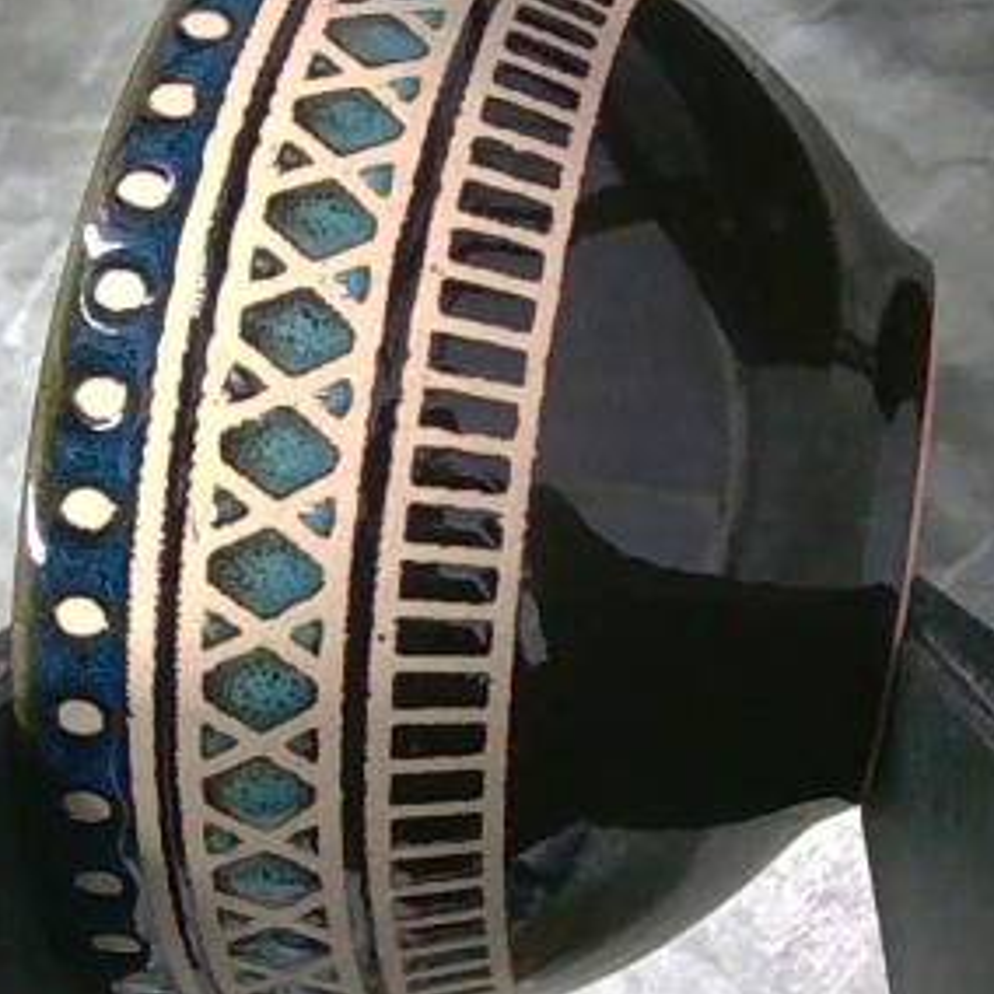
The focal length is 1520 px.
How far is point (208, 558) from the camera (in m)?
0.099
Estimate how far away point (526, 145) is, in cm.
11.0
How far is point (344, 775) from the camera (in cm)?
10.2
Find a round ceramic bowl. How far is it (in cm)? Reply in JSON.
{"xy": [477, 432], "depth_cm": 10.2}
